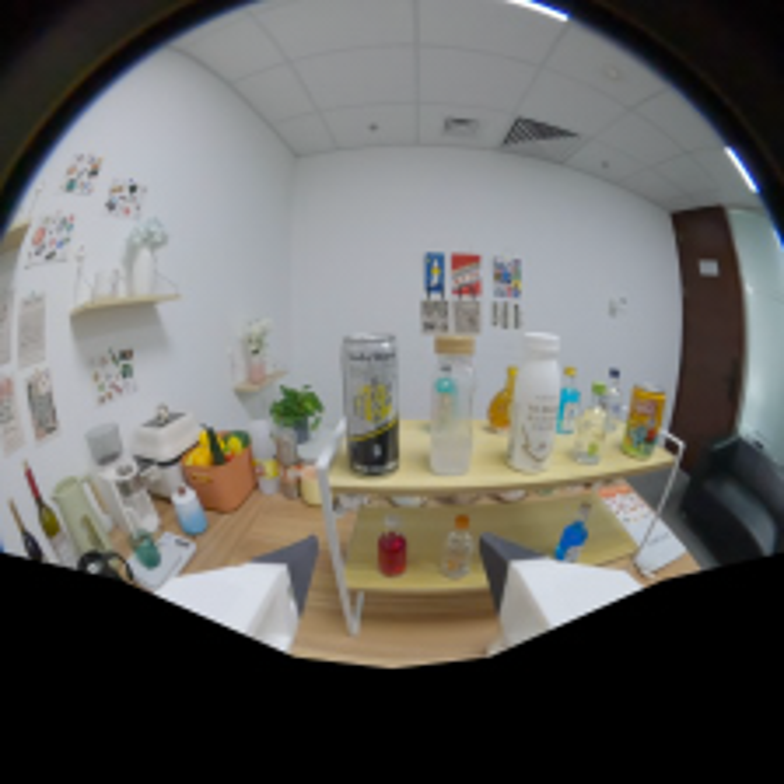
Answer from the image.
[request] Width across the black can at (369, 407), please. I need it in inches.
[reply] 2.0 inches
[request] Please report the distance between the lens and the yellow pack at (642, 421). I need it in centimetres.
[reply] 28.7 centimetres
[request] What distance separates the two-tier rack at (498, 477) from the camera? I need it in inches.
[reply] 11.9 inches
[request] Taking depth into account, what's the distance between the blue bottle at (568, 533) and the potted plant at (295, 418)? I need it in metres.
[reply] 1.324 metres
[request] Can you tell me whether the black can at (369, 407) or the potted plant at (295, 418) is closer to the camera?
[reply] the black can
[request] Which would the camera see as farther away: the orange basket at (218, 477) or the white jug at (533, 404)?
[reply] the orange basket
